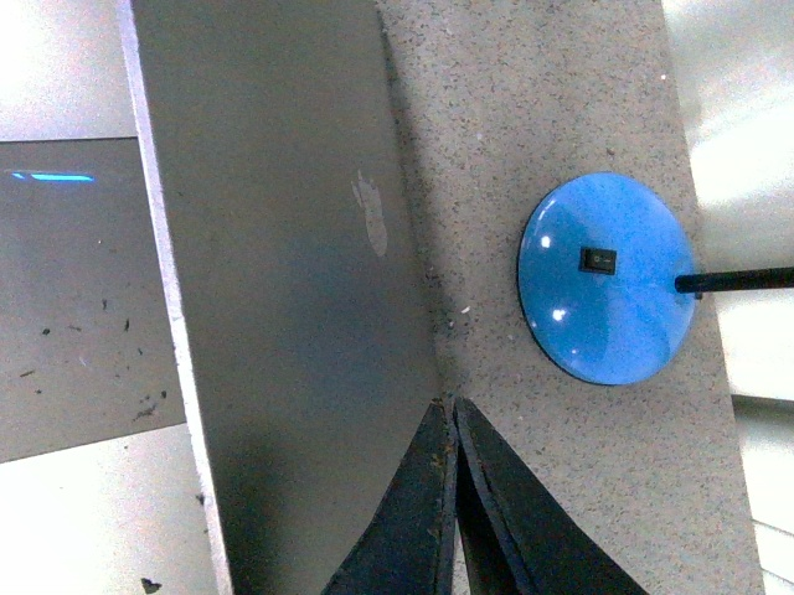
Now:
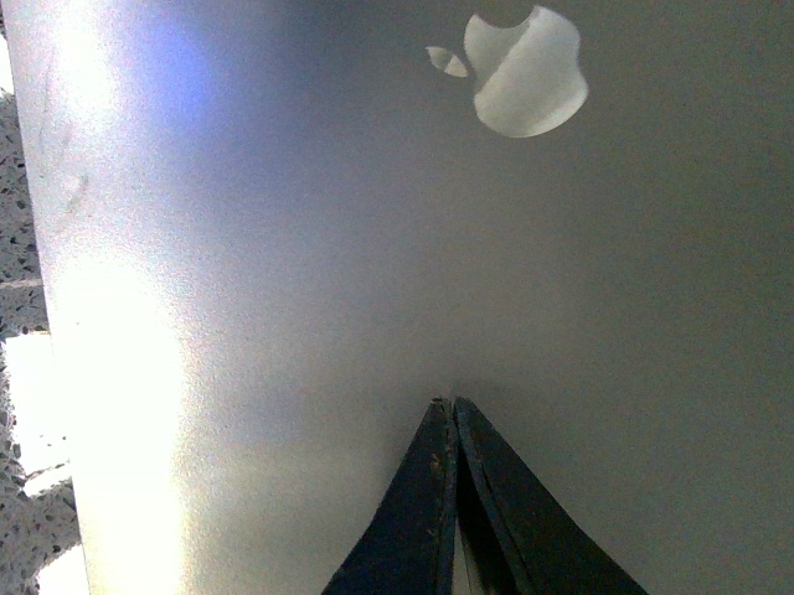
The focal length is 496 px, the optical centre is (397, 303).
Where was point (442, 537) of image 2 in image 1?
on the gripper
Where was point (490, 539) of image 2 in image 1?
on the gripper
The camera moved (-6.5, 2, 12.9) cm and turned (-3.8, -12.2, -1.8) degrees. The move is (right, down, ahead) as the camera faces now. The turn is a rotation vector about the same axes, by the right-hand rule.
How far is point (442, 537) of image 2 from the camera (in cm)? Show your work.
Same point in image 1: it moves with the camera, so can't triangulate
Estimated depth ≈ 6.4 cm
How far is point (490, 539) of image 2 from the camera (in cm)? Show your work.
Same point in image 1: it moves with the camera, so can't triangulate
Estimated depth ≈ 7.3 cm
